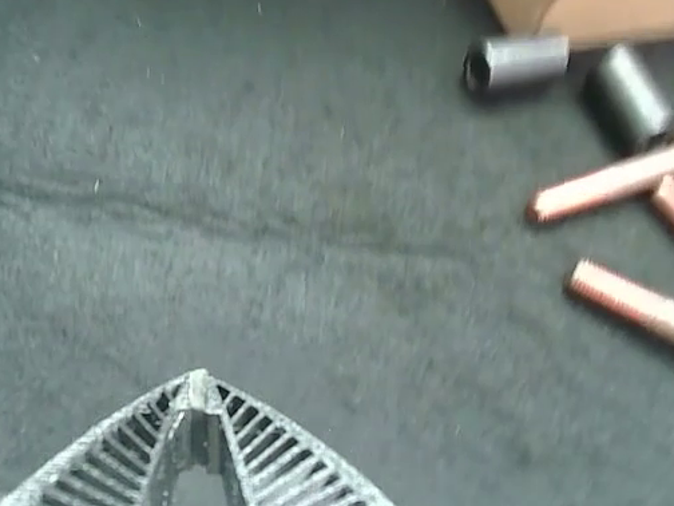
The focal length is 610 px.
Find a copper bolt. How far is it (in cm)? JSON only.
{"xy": [626, 299], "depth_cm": 18.7}
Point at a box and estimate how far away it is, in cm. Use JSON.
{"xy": [599, 14], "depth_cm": 22.3}
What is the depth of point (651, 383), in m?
0.183
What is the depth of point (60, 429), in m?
0.157
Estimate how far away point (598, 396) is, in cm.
17.9
